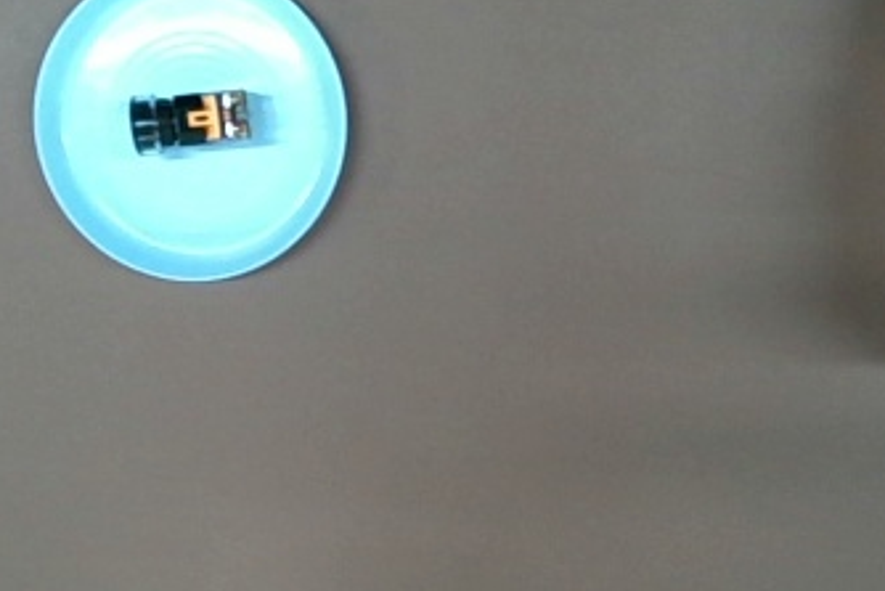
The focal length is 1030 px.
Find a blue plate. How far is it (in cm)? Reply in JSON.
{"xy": [210, 210], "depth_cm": 61.9}
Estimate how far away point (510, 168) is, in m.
0.608
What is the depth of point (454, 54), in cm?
59.8
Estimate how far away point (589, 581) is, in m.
0.653
